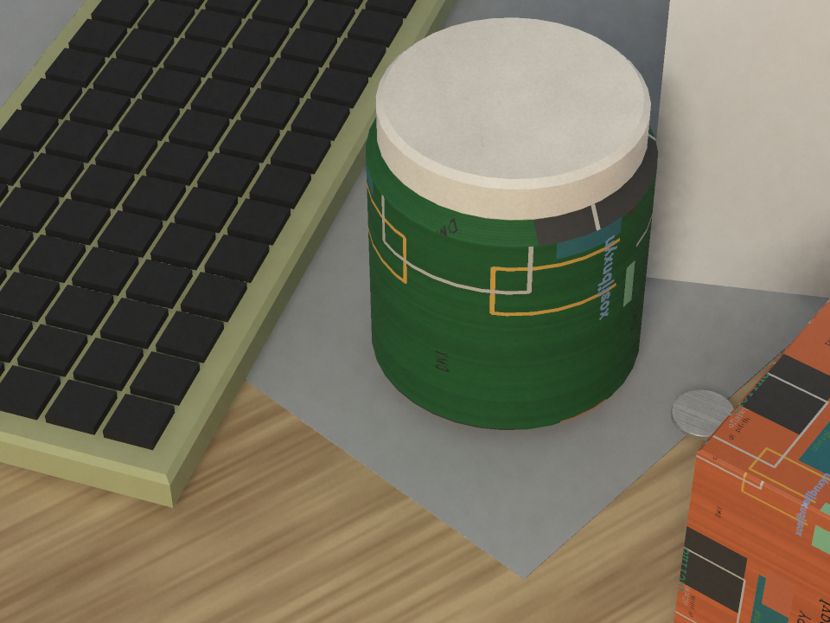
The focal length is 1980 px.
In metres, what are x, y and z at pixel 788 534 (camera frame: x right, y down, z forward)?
(0.095, 0.056, 0.503)

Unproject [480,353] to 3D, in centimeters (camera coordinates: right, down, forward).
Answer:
(1.9, 1.2, 58.0)

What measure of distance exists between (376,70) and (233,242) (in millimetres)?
106

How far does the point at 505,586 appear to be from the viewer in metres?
0.57

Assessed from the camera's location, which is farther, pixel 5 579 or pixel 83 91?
pixel 83 91

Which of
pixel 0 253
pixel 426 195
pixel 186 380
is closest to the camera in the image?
pixel 426 195

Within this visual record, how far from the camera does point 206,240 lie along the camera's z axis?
2.127ft

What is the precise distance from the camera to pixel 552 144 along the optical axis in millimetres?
550

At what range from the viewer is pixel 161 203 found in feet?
2.17

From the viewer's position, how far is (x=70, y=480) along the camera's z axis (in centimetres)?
59.4

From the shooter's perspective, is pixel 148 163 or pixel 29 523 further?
pixel 148 163

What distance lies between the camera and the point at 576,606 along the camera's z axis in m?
0.56

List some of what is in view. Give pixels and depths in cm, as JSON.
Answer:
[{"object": "coin", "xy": [699, 413], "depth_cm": 61.2}]

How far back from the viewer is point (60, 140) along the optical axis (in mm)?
686

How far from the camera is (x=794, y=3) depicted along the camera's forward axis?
1.887 feet

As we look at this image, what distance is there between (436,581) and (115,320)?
0.444 feet

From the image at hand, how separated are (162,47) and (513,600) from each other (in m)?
0.27

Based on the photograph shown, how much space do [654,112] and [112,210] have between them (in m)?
0.20
